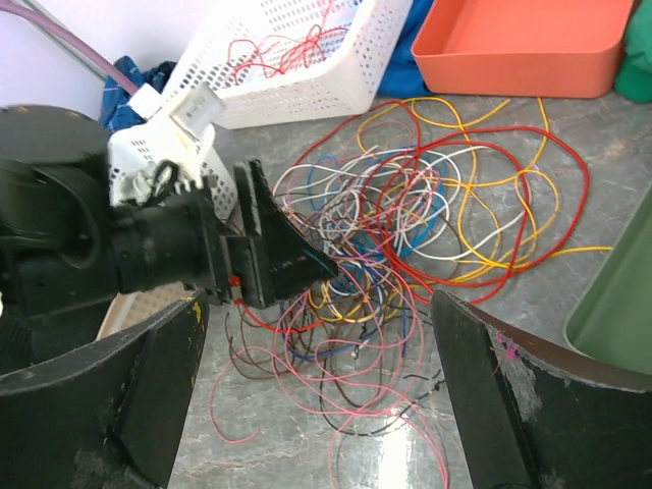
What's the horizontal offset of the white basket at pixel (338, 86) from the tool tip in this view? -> right by 1.9 cm
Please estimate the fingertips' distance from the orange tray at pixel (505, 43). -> 42.1 cm
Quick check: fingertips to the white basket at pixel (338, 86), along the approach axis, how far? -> 31.4 cm
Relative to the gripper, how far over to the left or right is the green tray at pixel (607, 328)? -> right by 20.4 cm
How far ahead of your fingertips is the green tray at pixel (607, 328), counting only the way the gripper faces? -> 5.4 cm
